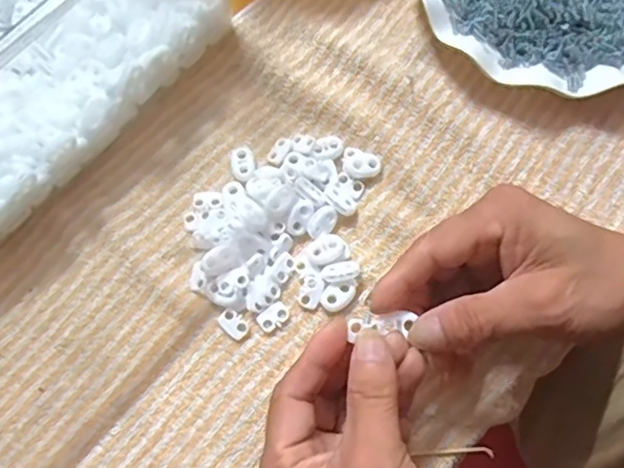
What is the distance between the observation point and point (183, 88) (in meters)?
0.39

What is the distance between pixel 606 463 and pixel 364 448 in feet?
0.79

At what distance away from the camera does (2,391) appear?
332 mm

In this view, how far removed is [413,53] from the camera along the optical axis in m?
0.40

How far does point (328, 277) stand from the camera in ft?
1.13

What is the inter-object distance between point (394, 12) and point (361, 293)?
7.95 inches

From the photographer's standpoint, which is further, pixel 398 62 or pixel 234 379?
pixel 398 62

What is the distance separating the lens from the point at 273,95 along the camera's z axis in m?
0.39

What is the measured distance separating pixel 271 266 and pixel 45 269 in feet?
0.46

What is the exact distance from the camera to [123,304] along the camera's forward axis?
34.8 centimetres

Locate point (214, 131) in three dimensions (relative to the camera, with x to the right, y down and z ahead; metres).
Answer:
(-0.064, -0.067, 0.385)

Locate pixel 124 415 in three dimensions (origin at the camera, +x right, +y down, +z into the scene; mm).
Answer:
(-106, 102, 329)

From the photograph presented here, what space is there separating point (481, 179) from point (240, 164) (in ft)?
0.50

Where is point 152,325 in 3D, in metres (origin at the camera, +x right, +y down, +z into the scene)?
(-0.094, 0.054, 0.345)

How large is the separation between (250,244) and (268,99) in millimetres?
105

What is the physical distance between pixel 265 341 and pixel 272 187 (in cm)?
9.2

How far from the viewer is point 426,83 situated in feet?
1.27

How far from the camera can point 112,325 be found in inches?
13.55

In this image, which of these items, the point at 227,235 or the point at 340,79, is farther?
the point at 340,79

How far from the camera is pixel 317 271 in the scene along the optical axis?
34.7 cm

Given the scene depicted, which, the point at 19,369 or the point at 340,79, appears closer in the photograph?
the point at 19,369
